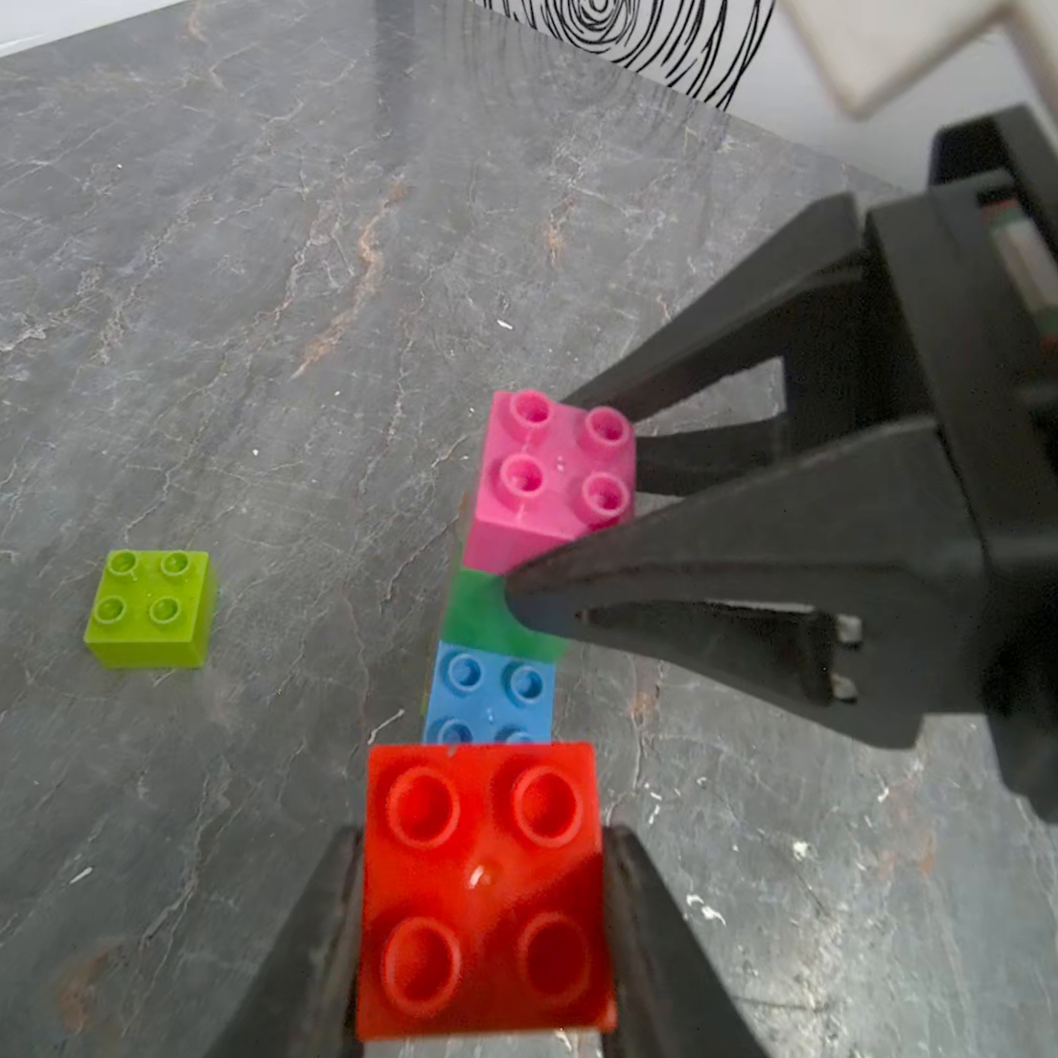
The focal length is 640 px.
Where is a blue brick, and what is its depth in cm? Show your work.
Location: (493, 692)
Edge pixels: (430, 692), (553, 704)
Span in the image = √((553 - 430)² + (704 - 692)²) = 124 px
Actual span ≈ 3.1 cm
Depth = focal length · actual span / span in the image = 640 · 3.1 / 124 = 16.0 cm
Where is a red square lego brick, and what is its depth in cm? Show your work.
Location: (486, 955)
Edge pixels: (364, 893), (601, 888)
Span in the image = √((601 - 364)² + (893 - 888)²) = 237 px
Actual span ≈ 3.1 cm
Depth = focal length · actual span / span in the image = 640 · 3.1 / 237 = 8.4 cm
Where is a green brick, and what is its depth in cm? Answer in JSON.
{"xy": [154, 600], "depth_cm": 20.3}
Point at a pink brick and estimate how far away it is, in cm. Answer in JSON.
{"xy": [557, 476], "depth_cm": 13.0}
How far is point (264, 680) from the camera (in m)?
0.218
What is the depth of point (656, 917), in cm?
7.5
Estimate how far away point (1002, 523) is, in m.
0.078
